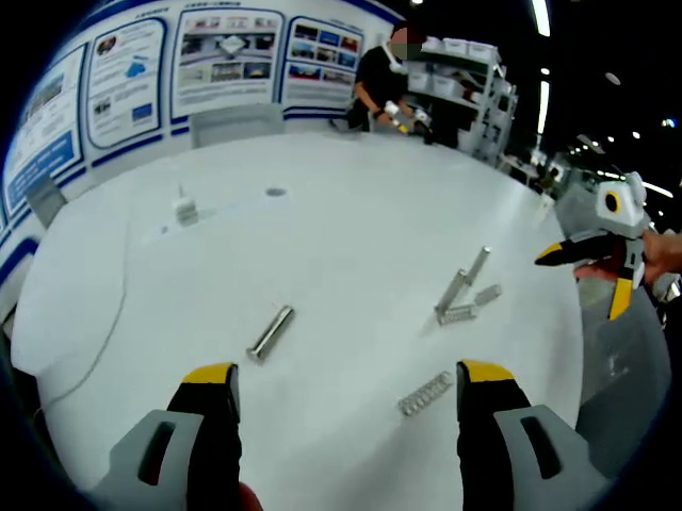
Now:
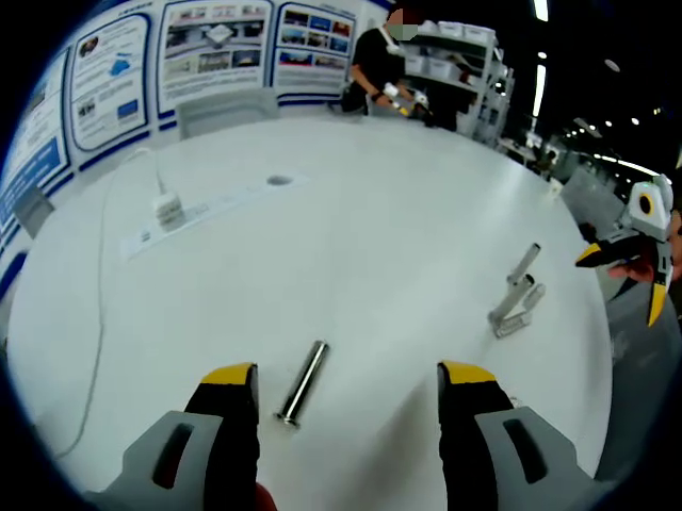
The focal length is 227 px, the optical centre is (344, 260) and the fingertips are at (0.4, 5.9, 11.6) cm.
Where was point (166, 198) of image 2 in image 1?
[184, 200]
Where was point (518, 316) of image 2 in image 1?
[466, 308]
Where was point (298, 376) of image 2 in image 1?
[268, 326]
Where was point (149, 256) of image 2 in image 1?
[165, 247]
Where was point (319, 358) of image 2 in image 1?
[285, 317]
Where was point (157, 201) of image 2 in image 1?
[176, 202]
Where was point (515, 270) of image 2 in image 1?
[471, 269]
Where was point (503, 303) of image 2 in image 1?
[446, 294]
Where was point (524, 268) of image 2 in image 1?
[479, 267]
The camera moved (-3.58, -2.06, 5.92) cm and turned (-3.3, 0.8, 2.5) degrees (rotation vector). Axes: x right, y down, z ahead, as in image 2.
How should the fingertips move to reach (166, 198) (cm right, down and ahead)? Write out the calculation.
In image 1: (184, 200)
Lens distortion: too large to triangulate
Depth by eye ~ 19.0 cm
Right of the camera ~ -20.1 cm
Down from the camera ~ -7.0 cm
Offset = (right, down, depth) - fingertips = (-20.1, -7.0, 19.0) - (0.4, 5.9, 11.6) = (-20.5, -12.9, 7.4) cm
Between the fingers? no
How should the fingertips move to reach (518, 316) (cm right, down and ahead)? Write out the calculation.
In image 1: (466, 308)
Lens distortion: too large to triangulate
Depth by eye ~ 17.0 cm
Right of the camera ~ 17.1 cm
Down from the camera ~ 5.5 cm
Offset = (right, down, depth) - fingertips = (17.1, 5.5, 17.0) - (0.4, 5.9, 11.6) = (16.7, -0.4, 5.4) cm
Between the fingers? no
